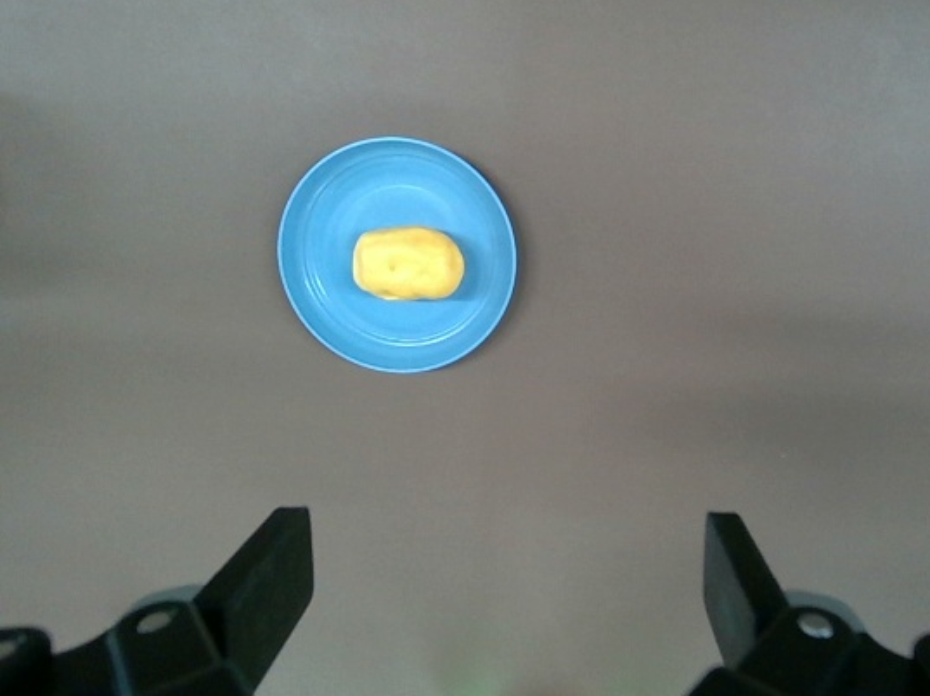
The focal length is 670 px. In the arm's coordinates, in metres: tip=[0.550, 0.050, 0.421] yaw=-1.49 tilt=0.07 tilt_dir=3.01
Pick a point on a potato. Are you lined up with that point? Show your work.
Potato: pixel (409, 262)
Where the gripper would land: (548, 264)
Gap right in the image ≈ -0.106 m
Gap up in the image ≈ 0.012 m
Image right, in the arm's axes = (cos(yaw), sin(yaw)) = (cos(-1.49), sin(-1.49)) = (0.081, -0.997)
Image up, in the arm's axes = (-sin(yaw), cos(yaw)) = (0.997, 0.081)
Move = gap right × image right + gap up × image up = -0.106 × (0.081, -0.997) + 0.012 × (0.997, 0.081) = (0.003, 0.107) m
Target = tip + move = (0.550, 0.050) + (0.003, 0.107) = (0.553, 0.157) m
Length of the move = √(0.003² + 0.107²) = 0.107 m
Lined up (within 0.02 m)? 0.107 ≥ 0.02, so no
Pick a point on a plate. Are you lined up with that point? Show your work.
Plate: pixel (390, 180)
Where the gripper would land: (548, 264)
Gap right in the image ≈ -0.130 m
Gap up in the image ≈ 0.073 m
Image right, in the arm's axes = (cos(yaw), sin(yaw)) = (cos(-1.49), sin(-1.49)) = (0.081, -0.997)
Image up, in the arm's axes = (-sin(yaw), cos(yaw)) = (0.997, 0.081)
Move = gap right × image right + gap up × image up = -0.130 × (0.081, -0.997) + 0.073 × (0.997, 0.081) = (0.062, 0.136) m
Target = tip + move = (0.550, 0.050) + (0.062, 0.136) = (0.612, 0.186) m
Length of the move = √(0.062² + 0.136²) = 0.149 m
Lined up (within 0.02 m)? 0.149 ≥ 0.02, so no
